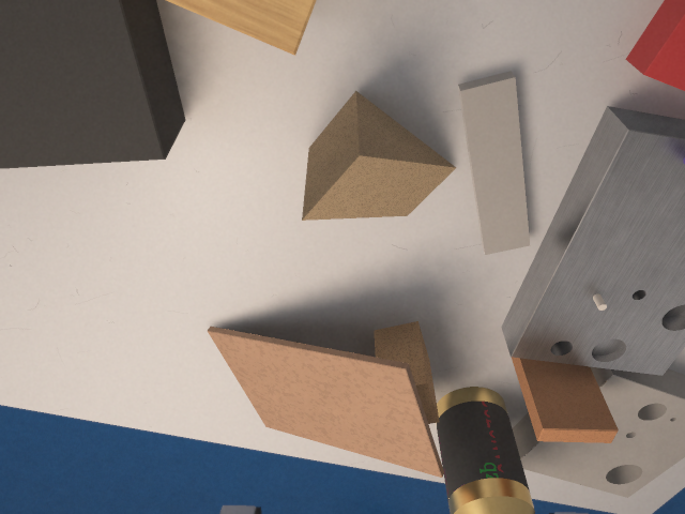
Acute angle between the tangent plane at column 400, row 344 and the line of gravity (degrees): 0 degrees
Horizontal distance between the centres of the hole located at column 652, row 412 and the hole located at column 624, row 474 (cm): 9 centimeters
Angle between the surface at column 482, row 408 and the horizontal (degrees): 90 degrees
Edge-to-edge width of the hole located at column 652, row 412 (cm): 2 centimeters
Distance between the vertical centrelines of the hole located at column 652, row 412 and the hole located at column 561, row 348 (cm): 12 centimeters
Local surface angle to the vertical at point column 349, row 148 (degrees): 0 degrees
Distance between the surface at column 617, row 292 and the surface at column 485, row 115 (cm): 16 centimeters
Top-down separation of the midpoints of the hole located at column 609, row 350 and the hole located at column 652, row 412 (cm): 9 centimeters
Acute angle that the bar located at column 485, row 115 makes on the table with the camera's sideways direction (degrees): 75 degrees
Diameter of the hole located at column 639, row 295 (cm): 1 centimeter
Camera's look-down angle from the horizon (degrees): 52 degrees
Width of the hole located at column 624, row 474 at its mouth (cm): 3 centimeters
